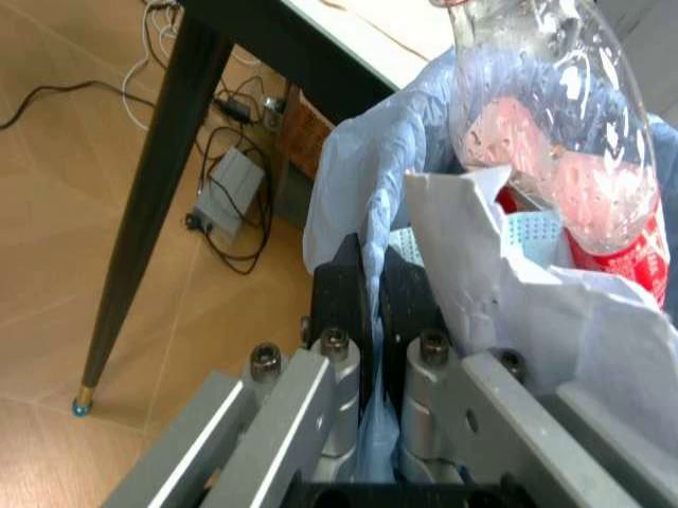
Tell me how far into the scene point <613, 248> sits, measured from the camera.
It's roughly 104 mm from the lens.
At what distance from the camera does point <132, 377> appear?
Somewhere near 756 mm.
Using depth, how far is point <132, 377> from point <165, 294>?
Around 172 mm, point to point.
